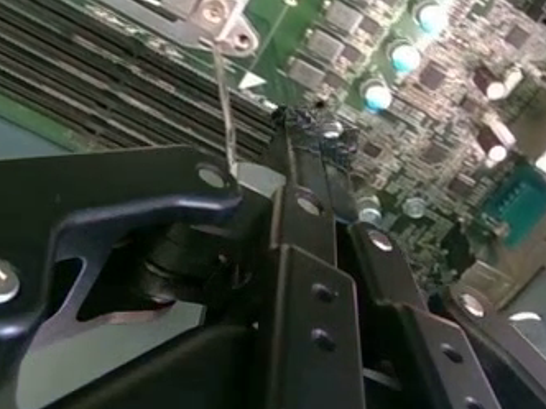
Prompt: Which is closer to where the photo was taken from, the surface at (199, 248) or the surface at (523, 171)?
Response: surface at (199, 248)

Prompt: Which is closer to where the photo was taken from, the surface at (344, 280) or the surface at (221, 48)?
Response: surface at (344, 280)

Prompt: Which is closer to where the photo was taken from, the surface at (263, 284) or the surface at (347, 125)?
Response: surface at (263, 284)

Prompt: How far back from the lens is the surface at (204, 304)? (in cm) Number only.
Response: 11

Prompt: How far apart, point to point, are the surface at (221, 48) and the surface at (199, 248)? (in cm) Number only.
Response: 11

